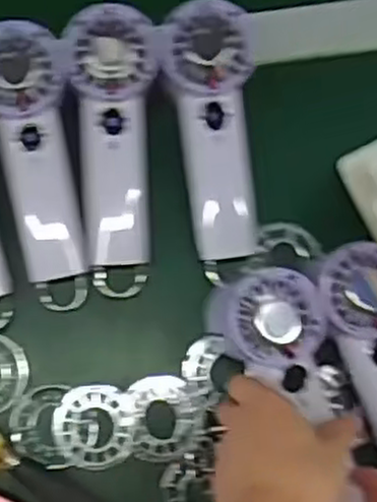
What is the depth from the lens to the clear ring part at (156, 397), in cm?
55.1
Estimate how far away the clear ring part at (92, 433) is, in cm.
54.8
